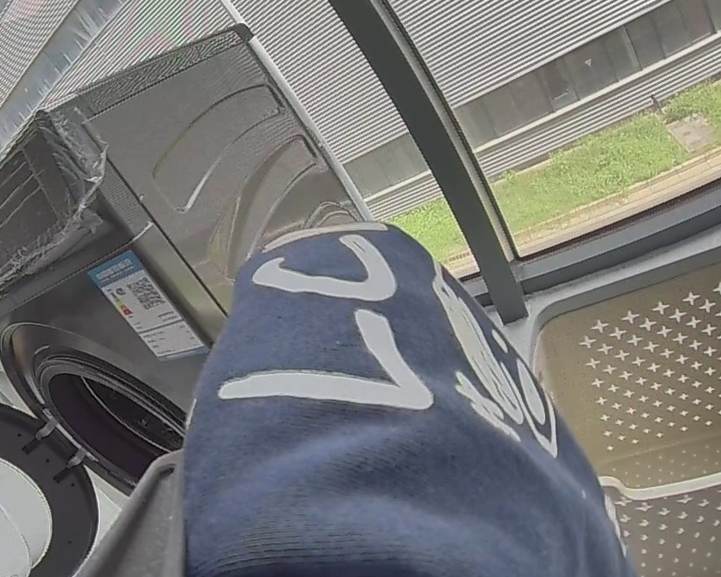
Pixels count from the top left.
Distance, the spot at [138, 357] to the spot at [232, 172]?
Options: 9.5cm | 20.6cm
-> 20.6cm
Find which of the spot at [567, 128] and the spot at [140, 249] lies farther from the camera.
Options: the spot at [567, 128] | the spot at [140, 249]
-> the spot at [567, 128]
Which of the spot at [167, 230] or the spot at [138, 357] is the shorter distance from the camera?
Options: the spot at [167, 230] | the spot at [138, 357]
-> the spot at [167, 230]
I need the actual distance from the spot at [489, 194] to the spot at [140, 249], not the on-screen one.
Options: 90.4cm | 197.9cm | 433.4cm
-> 90.4cm
